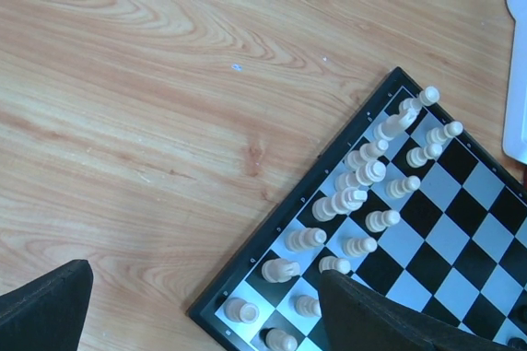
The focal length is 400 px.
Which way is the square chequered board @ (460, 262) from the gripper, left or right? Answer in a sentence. Measured against the claw, the square chequered board @ (460, 262) lies right.
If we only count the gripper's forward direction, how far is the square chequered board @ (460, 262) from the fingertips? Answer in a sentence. The approach-axis offset between the TCP and the square chequered board @ (460, 262) is 4.3 inches.
